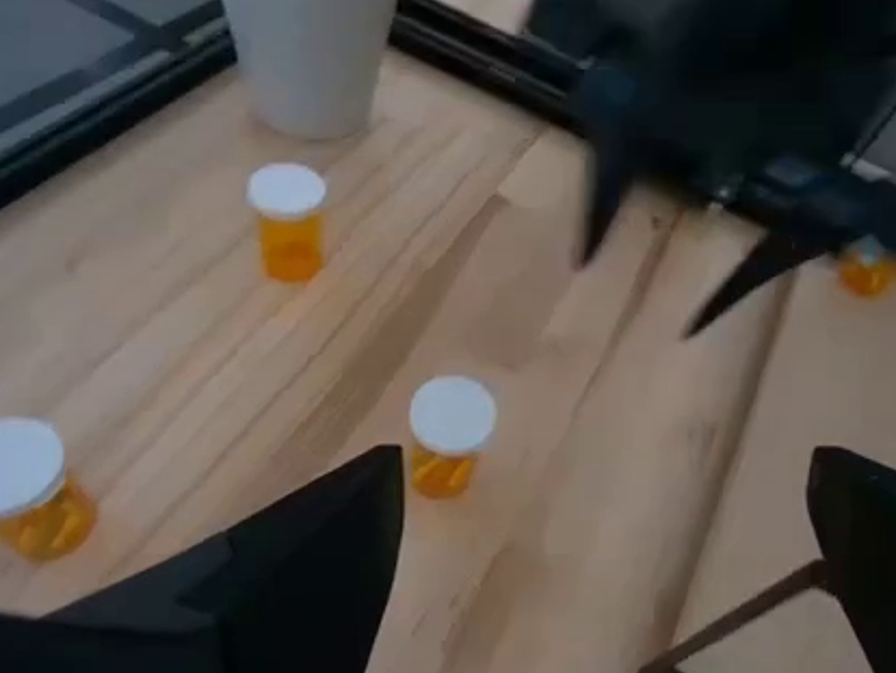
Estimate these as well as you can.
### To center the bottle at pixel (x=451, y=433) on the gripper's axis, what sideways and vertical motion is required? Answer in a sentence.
The alignment correction needed for the bottle at pixel (x=451, y=433) in the tool frame is 6.4cm left and 10.4cm down.

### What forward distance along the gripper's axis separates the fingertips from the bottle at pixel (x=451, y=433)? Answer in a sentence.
Only counting the approach direction, the bottle at pixel (x=451, y=433) is forward of the fingertip plane by 23.1cm.

